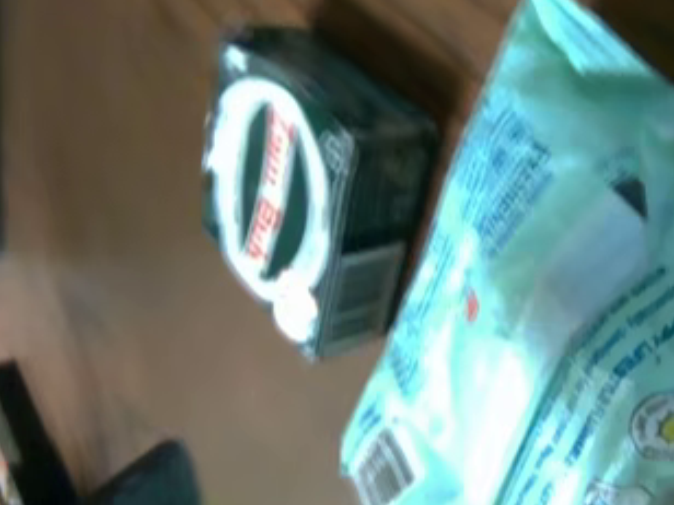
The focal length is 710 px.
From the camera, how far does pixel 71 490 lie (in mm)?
548

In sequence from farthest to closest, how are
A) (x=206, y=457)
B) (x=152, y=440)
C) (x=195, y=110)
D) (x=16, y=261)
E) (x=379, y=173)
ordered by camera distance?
(x=16, y=261), (x=152, y=440), (x=206, y=457), (x=195, y=110), (x=379, y=173)

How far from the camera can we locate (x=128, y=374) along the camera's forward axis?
388 mm

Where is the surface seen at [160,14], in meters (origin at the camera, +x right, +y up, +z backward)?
(-0.064, 0.089, -0.274)

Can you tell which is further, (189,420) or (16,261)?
(16,261)

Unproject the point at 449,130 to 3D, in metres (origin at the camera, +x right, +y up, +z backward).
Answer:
(0.025, 0.027, -0.156)

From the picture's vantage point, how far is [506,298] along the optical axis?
10.4cm

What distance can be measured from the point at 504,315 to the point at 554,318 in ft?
0.033

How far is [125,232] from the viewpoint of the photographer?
1.144 feet

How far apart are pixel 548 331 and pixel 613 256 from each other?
0.048ft

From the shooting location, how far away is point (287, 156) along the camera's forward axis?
0.564ft

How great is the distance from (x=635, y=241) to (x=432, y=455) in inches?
2.63

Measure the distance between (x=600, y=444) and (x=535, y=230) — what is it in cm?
3.1

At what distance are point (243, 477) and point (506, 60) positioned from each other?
223 millimetres

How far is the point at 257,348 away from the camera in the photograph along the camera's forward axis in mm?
257

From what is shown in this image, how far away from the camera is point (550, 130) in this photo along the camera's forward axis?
99 millimetres

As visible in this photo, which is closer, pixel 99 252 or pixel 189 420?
pixel 189 420

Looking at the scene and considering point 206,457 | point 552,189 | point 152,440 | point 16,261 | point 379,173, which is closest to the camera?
point 552,189

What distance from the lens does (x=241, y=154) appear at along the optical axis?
191 mm

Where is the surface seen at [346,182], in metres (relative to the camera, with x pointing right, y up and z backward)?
(0.003, 0.015, -0.154)

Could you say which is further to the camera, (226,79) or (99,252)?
(99,252)

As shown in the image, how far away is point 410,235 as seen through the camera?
0.553 ft

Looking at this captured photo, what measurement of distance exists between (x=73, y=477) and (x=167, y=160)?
1.099 feet
